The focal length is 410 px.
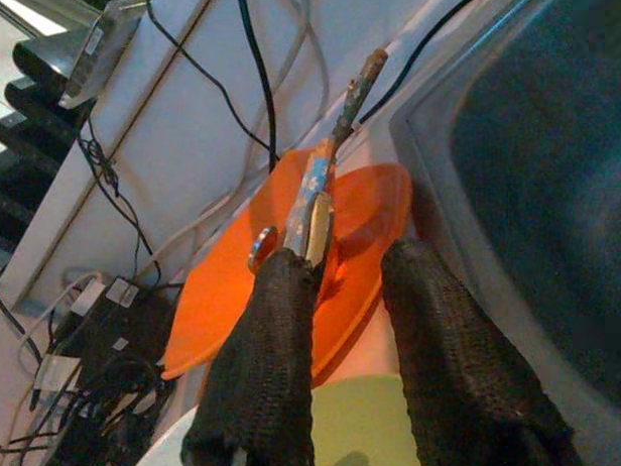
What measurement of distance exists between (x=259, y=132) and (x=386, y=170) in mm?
196

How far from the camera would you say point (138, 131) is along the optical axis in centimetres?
46.4

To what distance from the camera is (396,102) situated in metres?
0.402

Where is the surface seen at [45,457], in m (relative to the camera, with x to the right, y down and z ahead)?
(-0.241, 0.204, 0.367)

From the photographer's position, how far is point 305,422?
6.4 cm

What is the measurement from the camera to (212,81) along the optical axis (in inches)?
16.40

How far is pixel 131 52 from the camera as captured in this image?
15.99 inches

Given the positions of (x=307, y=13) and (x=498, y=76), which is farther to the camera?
(x=307, y=13)

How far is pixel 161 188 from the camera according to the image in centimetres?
50.8

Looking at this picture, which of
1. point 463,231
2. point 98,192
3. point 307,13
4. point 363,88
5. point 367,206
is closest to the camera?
point 363,88

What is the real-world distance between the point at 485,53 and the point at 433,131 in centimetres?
7.9

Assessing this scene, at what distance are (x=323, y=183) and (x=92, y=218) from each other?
516 millimetres

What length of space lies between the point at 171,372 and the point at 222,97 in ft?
0.935

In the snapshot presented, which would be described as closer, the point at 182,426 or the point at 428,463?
the point at 428,463

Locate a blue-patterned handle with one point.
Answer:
(318, 186)

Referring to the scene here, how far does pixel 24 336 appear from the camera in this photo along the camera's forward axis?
0.579 metres

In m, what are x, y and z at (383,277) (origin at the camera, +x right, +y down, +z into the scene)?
(0.018, 0.011, 0.097)

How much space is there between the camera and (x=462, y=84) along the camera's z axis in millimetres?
318
